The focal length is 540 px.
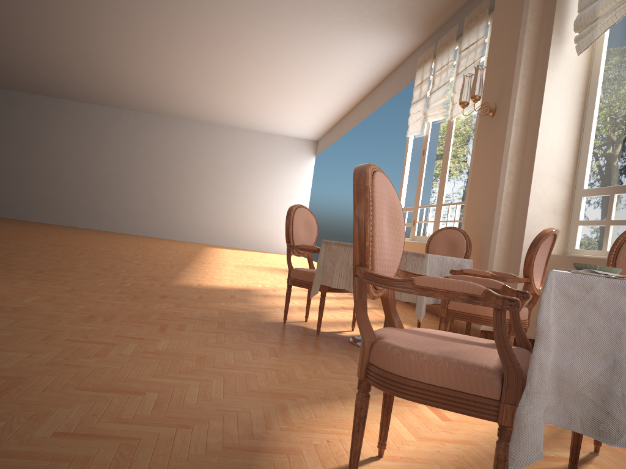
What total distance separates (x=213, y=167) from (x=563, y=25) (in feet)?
48.9

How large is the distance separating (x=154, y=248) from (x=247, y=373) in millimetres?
9445

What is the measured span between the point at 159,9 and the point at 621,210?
7.69 meters

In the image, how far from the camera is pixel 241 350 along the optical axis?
3.04 m

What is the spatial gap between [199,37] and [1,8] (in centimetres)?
356

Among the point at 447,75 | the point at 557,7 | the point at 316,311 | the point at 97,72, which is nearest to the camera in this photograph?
the point at 557,7

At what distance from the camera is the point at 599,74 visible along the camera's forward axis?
4.06 meters

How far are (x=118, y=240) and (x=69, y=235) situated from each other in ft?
3.41

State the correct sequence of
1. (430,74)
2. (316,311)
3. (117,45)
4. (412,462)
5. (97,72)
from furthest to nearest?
(97,72)
(117,45)
(430,74)
(316,311)
(412,462)

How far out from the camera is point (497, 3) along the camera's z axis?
479 centimetres

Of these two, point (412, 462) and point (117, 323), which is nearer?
point (412, 462)

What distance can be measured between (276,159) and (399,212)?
16941 mm

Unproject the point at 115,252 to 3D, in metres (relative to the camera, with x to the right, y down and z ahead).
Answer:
(-3.28, 0.19, 8.99)

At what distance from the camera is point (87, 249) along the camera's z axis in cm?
884

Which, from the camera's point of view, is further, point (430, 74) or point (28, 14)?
point (28, 14)

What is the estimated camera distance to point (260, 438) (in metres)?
1.78

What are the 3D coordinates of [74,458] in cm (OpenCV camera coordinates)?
(-64, 59, 147)

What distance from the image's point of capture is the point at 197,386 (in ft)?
7.41

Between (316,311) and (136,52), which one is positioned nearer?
(316,311)

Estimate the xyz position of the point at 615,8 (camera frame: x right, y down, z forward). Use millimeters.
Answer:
(2039, -1573, 3657)

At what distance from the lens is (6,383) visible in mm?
1977

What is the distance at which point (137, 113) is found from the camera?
57.8 feet

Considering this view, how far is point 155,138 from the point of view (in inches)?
699
